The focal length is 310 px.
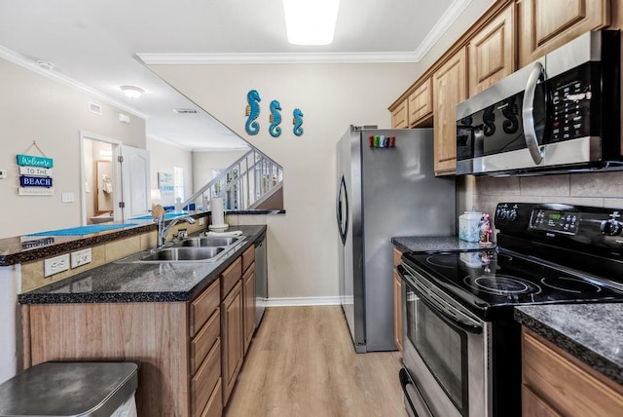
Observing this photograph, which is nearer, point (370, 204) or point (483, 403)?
point (483, 403)

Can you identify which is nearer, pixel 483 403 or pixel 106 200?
pixel 483 403

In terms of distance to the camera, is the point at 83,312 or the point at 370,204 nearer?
the point at 83,312

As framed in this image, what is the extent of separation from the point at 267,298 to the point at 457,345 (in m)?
2.54

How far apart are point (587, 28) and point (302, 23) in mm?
1865

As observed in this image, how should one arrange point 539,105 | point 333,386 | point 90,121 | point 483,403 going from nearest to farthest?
1. point 483,403
2. point 539,105
3. point 333,386
4. point 90,121

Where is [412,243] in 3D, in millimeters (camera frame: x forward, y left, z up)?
(2145, -686, -235)

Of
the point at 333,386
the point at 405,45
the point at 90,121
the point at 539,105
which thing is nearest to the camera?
the point at 539,105

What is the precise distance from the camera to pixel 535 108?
46.8 inches

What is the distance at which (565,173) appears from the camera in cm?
146

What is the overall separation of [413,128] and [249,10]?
162cm

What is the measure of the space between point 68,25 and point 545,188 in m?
3.79

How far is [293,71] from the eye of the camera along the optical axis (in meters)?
3.35

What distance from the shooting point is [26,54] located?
10.6 ft

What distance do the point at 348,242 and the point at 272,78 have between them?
196 centimetres

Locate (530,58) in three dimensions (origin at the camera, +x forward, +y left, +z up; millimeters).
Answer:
(1309, -908, 621)

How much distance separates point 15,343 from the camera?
3.88 ft

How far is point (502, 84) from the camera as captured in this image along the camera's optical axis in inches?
54.7

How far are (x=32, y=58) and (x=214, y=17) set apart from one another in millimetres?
2280

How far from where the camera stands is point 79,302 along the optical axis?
119cm

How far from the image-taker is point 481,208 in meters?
2.16

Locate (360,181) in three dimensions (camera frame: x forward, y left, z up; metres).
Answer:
(2.36, -0.37, 0.20)

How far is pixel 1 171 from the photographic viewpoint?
3.10 metres
